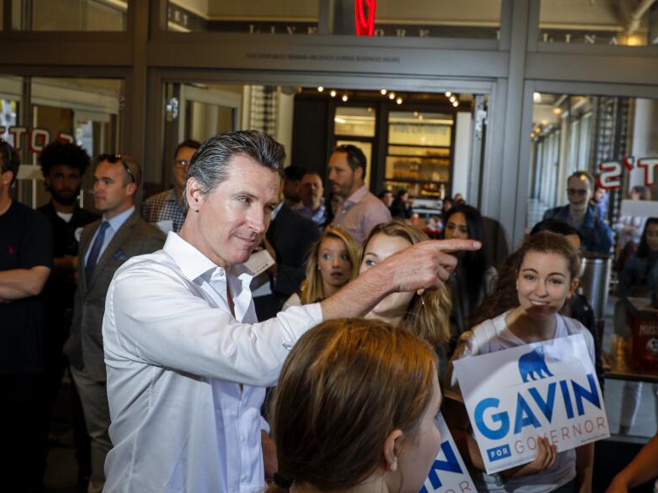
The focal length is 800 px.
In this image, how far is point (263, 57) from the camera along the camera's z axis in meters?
4.60

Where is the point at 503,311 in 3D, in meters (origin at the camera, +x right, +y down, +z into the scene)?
(0.59, 0.22, 2.66)

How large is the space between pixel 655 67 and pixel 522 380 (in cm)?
256

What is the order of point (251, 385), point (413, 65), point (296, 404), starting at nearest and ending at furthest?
point (296, 404) < point (251, 385) < point (413, 65)

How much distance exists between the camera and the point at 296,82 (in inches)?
182

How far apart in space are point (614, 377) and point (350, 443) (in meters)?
3.41

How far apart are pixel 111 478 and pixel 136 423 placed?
6.3 inches

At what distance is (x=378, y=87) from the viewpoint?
449 centimetres

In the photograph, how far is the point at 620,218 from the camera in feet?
14.1

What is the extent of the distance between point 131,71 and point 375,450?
163 inches

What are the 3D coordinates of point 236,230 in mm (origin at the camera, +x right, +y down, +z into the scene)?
(-187, -32, 1658)

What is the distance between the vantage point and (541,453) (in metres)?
2.24

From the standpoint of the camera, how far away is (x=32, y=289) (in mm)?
3349

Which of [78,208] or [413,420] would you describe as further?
[78,208]

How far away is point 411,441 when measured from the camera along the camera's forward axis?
1.13m

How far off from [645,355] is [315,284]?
2065mm

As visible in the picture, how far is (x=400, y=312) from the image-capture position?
7.87 feet

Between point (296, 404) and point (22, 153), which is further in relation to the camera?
point (22, 153)

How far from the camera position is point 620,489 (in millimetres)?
2267

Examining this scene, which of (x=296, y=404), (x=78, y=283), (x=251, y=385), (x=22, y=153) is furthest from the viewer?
(x=22, y=153)

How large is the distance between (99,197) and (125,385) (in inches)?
86.7

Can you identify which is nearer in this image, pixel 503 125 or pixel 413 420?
pixel 413 420

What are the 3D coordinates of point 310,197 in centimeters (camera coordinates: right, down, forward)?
(-14, -36, 598)
